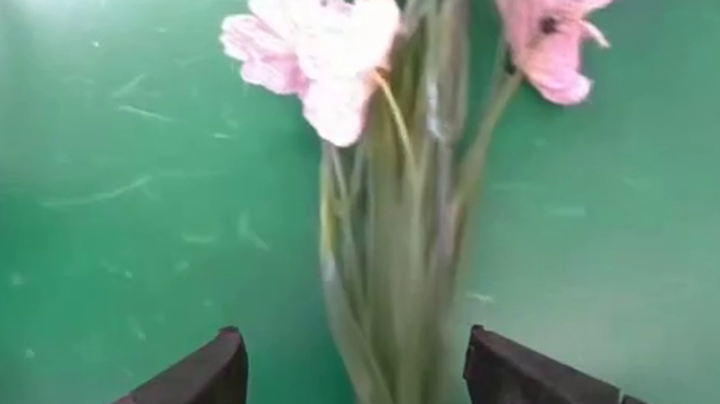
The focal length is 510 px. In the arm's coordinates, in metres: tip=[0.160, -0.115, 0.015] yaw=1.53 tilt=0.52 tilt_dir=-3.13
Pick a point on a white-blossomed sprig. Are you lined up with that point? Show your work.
White-blossomed sprig: at (397, 289)
Going straight down, the gripper lands at: (356, 350)
Offset right in the image ≈ 0.011 m
Offset up in the image ≈ 0.016 m
Image right, in the arm's axes = (cos(yaw), sin(yaw)) = (cos(1.53), sin(1.53)) = (0.041, 0.999)
Image up, in the arm's axes = (-sin(yaw), cos(yaw)) = (-0.999, 0.041)
Move = offset right × image right + offset up × image up = 0.011 × (0.041, 0.999) + 0.016 × (-0.999, 0.041) = (-0.016, 0.012) m
Goal = tip + move = (0.160, -0.115) + (-0.016, 0.012) = (0.144, -0.103) m
Length of the move = √((-0.016)² + 0.012²) = 0.02000 m
Lined up (within 0.02 m)? 0.02000 ≥ 0.02, so no
